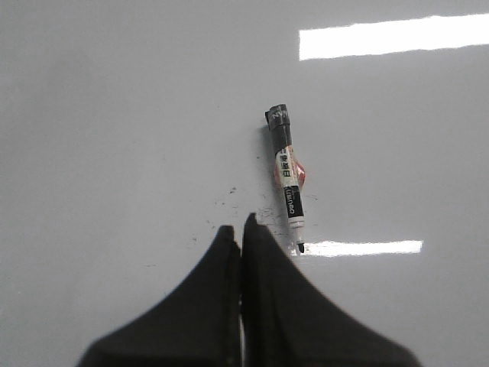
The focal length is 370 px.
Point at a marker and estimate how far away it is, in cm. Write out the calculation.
Pixel: (289, 171)
Endpoints: (272, 107), (303, 226)
Size in pixels = sqrt((303 - 272)**2 + (226 - 107)**2) = 123 px
Real size ~ 11.4 cm
Distance from the camera = focal length * real size / size in pixels = 370 * 11.4 / 123 = 34.3 cm
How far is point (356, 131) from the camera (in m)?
0.373
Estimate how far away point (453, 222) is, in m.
0.344
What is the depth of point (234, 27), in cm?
41.3
